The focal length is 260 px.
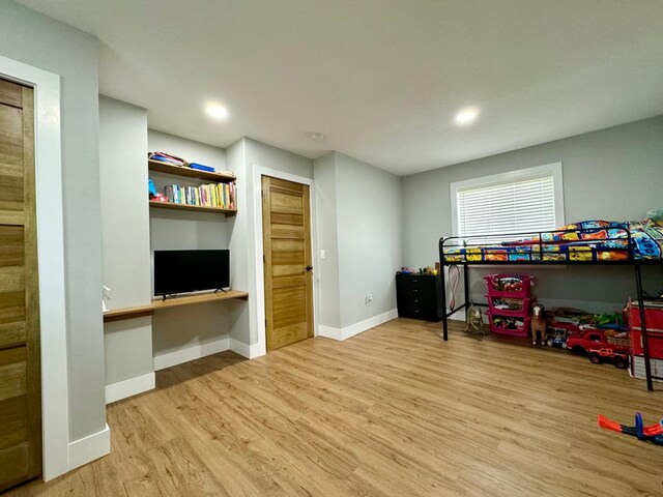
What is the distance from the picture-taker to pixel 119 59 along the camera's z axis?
70.3 inches

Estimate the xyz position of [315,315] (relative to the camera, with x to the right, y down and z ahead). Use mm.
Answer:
(-233, 971, 3758)

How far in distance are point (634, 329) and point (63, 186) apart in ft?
14.4

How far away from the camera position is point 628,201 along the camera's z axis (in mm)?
2969

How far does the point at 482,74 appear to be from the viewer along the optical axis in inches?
79.9

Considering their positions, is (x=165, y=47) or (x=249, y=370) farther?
(x=249, y=370)

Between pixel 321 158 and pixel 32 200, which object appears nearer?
pixel 32 200

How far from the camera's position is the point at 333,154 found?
140 inches

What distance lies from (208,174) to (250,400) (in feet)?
7.67

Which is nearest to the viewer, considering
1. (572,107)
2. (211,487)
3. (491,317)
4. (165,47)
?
(211,487)

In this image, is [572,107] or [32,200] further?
[572,107]

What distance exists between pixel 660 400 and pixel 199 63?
13.6 feet

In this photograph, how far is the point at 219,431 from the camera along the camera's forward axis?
175 centimetres

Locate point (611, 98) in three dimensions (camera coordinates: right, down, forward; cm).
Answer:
(262, -140, 242)

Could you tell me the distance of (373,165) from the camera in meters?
4.22

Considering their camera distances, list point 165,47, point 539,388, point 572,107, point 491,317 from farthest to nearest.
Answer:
point 491,317, point 572,107, point 539,388, point 165,47

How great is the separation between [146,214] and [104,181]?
15.4 inches

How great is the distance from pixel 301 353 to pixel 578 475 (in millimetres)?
2384

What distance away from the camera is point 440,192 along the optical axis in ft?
14.5

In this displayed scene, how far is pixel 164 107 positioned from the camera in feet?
7.75

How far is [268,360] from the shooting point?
2898mm

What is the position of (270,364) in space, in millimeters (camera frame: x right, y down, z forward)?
(-652, 1254, 2783)

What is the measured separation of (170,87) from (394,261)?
12.6 feet
